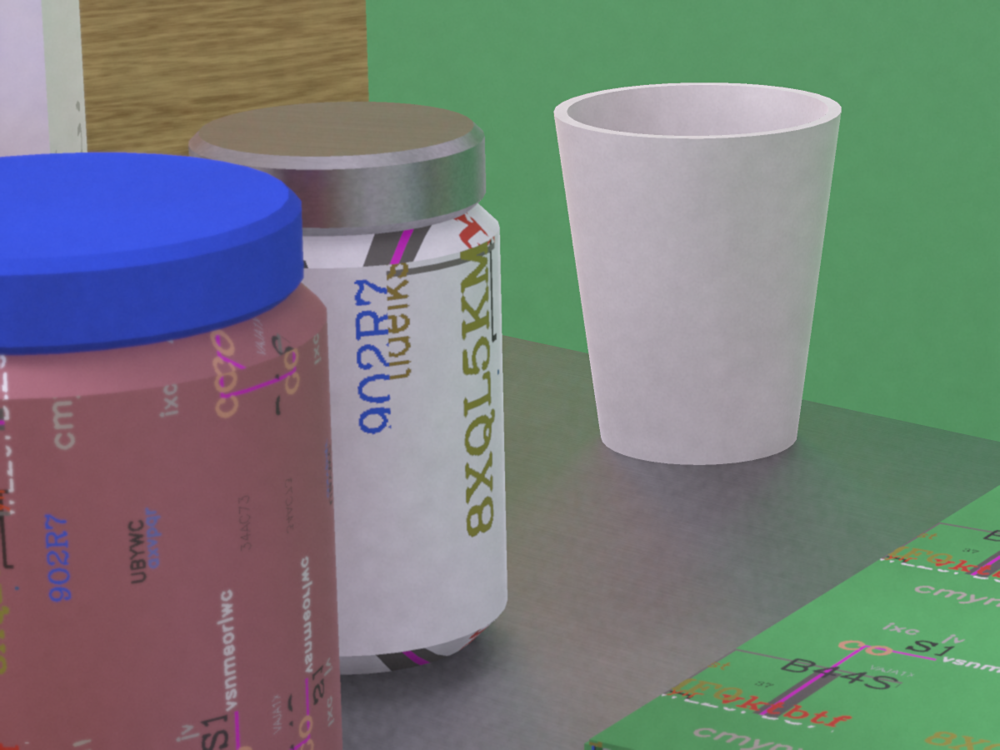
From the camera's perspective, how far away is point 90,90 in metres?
3.620

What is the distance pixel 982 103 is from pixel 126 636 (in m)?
0.724

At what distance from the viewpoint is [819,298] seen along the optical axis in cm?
124.0

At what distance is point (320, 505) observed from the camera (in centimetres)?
52.5

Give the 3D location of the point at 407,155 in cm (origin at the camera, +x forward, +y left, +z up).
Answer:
(60.6, 1.7, 4.1)

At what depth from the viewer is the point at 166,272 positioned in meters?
0.491

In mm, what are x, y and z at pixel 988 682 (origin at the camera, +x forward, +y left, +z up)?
(579, -86, -54)

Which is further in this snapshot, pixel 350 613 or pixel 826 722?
pixel 350 613

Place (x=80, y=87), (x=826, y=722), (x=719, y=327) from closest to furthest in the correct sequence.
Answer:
(x=826, y=722) < (x=80, y=87) < (x=719, y=327)

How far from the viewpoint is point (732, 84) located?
787 millimetres

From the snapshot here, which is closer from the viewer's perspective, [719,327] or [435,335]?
[435,335]

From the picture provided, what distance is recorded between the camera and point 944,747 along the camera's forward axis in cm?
55.1

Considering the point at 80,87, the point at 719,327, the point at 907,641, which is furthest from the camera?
the point at 719,327

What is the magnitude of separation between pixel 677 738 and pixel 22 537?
126 mm

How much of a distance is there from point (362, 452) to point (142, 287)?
0.427ft

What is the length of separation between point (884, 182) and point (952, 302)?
0.168 ft

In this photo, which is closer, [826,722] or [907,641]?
[826,722]

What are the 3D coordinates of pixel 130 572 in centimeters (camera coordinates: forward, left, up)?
(49.6, 5.6, -3.0)

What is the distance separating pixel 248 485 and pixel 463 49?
0.846 metres

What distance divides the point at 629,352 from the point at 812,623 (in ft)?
0.506

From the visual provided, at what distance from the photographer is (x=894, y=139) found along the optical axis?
3.940 ft

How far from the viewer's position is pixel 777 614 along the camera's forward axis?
2.165 feet

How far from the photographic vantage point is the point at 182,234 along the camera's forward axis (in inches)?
19.65
